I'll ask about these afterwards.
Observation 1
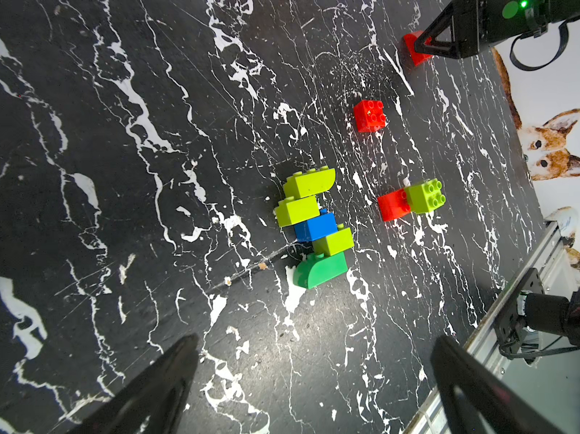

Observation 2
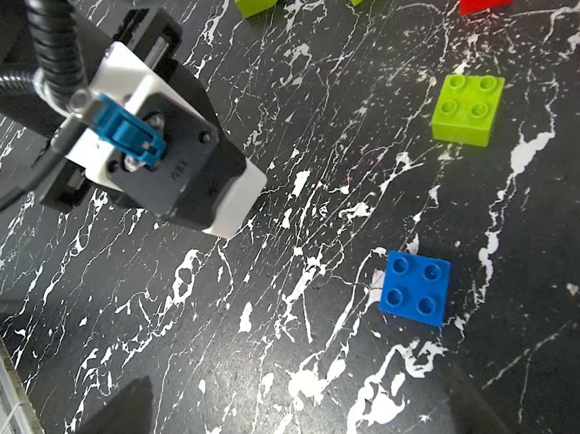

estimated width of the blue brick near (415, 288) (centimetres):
3.2
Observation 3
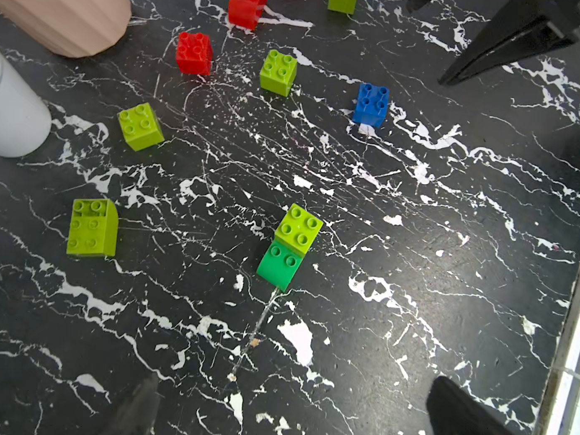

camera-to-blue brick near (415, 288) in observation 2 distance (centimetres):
17.0
